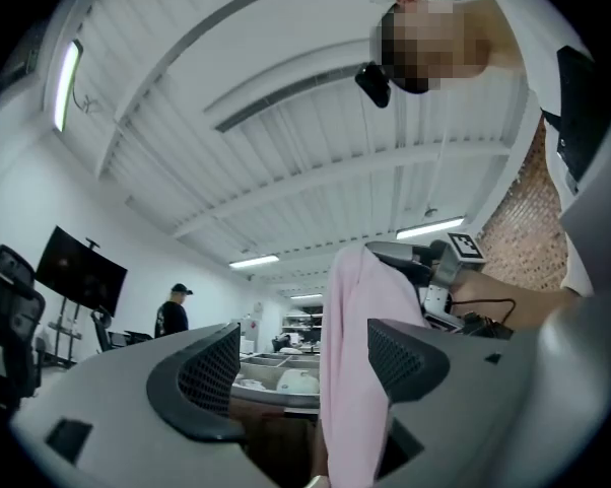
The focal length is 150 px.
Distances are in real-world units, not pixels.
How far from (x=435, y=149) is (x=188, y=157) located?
286.8 centimetres

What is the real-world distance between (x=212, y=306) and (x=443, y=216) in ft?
17.04

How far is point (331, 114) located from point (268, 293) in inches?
200.50

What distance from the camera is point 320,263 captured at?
3.94 meters

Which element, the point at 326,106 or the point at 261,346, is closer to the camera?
the point at 326,106

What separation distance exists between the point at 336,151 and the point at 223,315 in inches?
157.51

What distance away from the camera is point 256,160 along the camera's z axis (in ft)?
5.25

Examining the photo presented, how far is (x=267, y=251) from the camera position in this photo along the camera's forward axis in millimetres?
3400

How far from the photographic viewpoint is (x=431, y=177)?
5.374ft

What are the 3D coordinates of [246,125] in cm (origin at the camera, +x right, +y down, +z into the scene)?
(-59.2, -118.0, 124.6)

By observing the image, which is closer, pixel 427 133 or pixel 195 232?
pixel 427 133

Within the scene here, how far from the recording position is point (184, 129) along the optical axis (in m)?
1.16

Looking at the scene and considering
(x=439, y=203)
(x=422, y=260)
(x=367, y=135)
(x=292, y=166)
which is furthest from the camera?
(x=439, y=203)

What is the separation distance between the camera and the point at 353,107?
1.10 meters

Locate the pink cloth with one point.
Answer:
(356, 375)

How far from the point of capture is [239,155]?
5.013 feet

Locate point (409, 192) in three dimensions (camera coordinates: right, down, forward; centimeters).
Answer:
(152.1, -76.6, 192.3)

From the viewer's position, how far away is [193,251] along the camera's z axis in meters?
2.94
